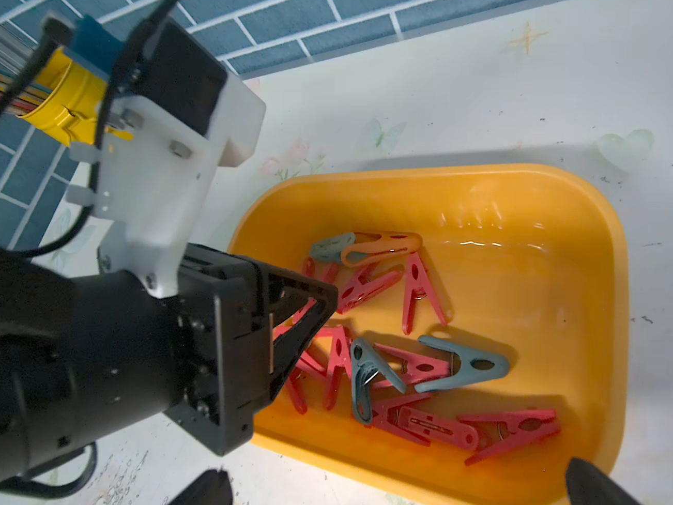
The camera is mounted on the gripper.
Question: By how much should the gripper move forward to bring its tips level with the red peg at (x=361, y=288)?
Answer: around 18.0 centimeters

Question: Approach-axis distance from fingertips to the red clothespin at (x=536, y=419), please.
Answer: around 8.6 centimeters

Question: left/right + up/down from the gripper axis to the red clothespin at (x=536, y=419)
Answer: 8.5 centimeters right, then 6.9 centimeters down

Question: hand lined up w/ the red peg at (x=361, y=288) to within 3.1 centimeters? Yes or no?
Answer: no

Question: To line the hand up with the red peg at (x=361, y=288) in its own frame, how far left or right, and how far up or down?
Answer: 2.3 centimeters left, then 3.9 centimeters down

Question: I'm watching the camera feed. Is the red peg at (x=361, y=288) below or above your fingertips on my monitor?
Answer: above

